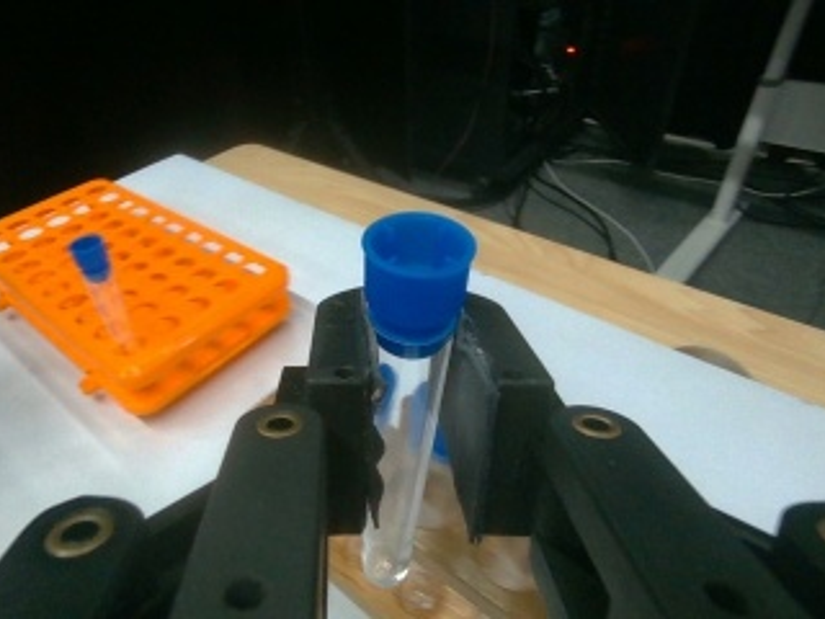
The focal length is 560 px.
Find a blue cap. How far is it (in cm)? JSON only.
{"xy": [416, 243], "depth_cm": 7.1}
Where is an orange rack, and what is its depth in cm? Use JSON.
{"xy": [199, 284], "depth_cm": 34.8}
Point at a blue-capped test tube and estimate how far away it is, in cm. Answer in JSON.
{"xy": [86, 248], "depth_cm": 26.1}
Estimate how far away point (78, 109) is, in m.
1.14
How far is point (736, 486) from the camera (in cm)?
26.6
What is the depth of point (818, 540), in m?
0.05
